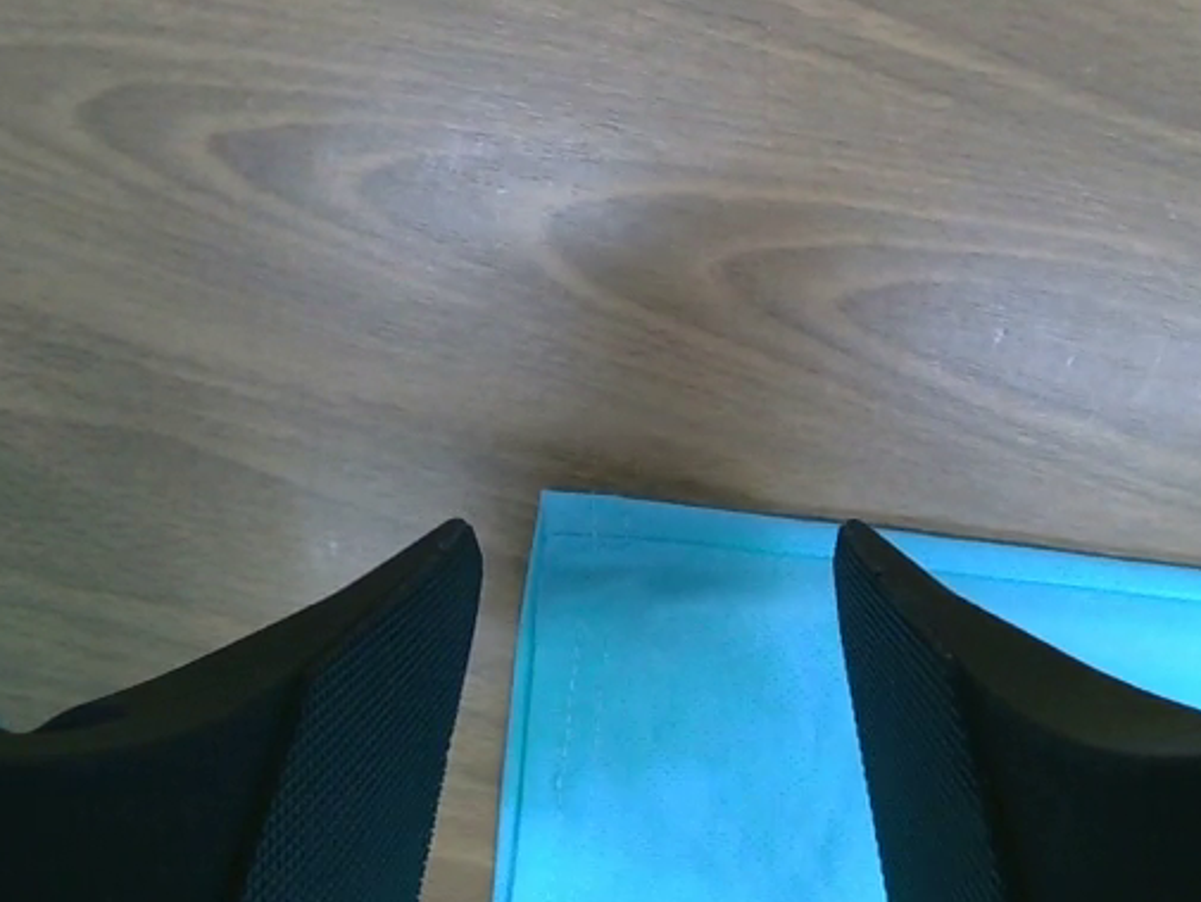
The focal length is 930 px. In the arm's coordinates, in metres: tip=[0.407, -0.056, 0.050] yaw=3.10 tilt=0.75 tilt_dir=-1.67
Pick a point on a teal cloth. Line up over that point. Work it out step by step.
Teal cloth: pixel (688, 841)
Going straight down, the gripper lands at: (649, 501)
Gap right in the picture ≈ 0.008 m
Gap up in the picture ≈ -0.073 m
Picture right, in the arm's axes = (cos(yaw), sin(yaw)) = (cos(3.10), sin(3.10)) = (-0.999, 0.042)
Picture up, in the arm's axes = (-sin(yaw), cos(yaw)) = (-0.042, -0.999)
Move = gap right * picture right + gap up * picture up = 0.008 * (-0.999, 0.042) + (-0.073) * (-0.042, -0.999) = (-0.005, 0.073) m
Target = tip + move = (0.407, -0.056) + (-0.005, 0.073) = (0.402, 0.017) m
Length of the move = sqrt((-0.005)^2 + 0.073^2) = 0.073 m
Lined up to begin with (within 0.02 m)? 0.073 >= 0.02, so no
